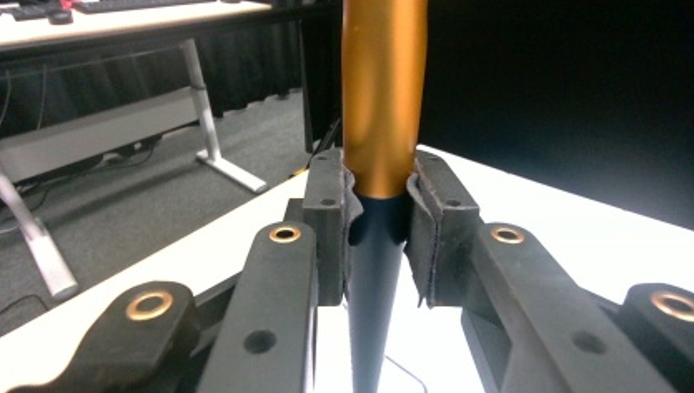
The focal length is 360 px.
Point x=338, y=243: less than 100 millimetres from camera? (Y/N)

Y

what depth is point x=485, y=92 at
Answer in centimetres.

That's 48.8 centimetres.

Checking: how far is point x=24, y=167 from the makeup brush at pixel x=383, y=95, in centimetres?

Roughly 162.6 centimetres.

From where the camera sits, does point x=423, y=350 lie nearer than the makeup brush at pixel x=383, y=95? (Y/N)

N

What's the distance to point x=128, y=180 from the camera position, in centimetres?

About 170.9 centimetres.

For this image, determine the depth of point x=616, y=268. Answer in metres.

Roughly 0.322 metres from the viewpoint.

